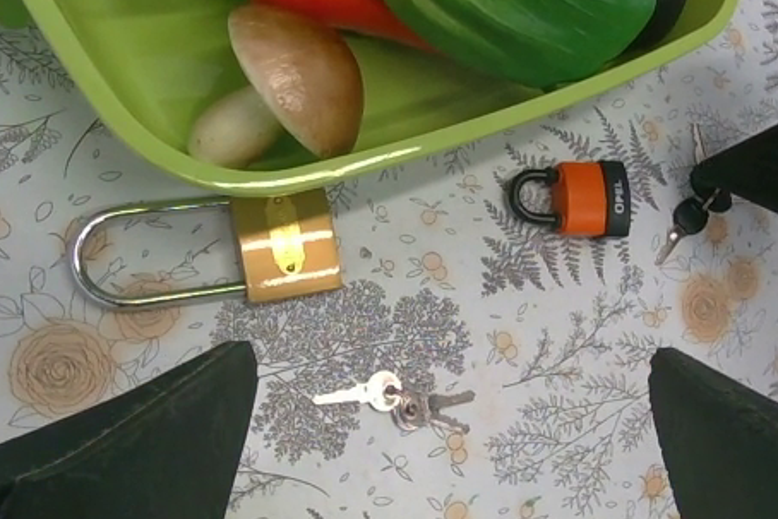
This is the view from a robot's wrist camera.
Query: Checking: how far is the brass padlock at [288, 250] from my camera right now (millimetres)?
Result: 312 millimeters
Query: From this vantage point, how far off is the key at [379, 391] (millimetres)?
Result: 339 millimeters
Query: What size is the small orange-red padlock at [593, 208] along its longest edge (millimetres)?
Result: 73 millimeters
